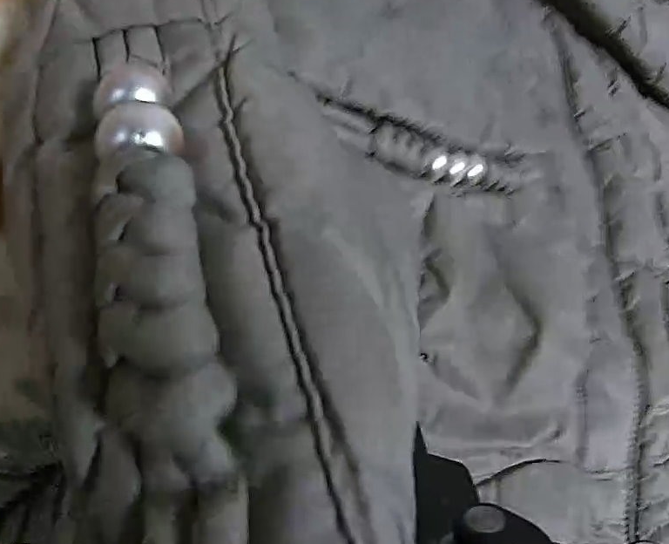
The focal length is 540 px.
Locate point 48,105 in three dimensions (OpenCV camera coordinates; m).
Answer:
(-0.056, -0.033, 0.091)

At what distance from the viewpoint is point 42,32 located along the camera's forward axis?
0.321ft

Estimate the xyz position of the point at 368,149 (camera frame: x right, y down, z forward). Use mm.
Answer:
(10, -37, 160)

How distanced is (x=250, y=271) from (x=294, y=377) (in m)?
0.02

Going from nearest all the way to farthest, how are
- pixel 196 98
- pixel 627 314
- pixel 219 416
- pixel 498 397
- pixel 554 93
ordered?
pixel 219 416, pixel 196 98, pixel 498 397, pixel 627 314, pixel 554 93

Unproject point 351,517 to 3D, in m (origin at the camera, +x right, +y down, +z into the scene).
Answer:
(0.002, 0.033, 0.067)

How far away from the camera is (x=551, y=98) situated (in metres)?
0.25

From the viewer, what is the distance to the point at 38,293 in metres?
0.08

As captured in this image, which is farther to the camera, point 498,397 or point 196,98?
point 498,397

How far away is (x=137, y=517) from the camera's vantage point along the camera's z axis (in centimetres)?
6.7

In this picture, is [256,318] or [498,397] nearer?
[256,318]

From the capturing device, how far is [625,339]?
21.0 centimetres

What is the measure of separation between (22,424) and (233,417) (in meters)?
0.07

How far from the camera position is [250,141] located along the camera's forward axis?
0.09 metres

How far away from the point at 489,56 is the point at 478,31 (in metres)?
0.01

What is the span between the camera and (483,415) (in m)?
0.15

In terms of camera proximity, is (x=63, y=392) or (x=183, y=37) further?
(x=183, y=37)

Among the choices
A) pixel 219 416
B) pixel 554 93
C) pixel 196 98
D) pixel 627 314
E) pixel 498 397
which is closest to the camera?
pixel 219 416

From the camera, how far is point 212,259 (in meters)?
0.08

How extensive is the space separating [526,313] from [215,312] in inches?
4.91

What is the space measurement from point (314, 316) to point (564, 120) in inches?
8.98

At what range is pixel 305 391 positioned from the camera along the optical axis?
0.07 metres

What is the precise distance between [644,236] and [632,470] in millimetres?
131
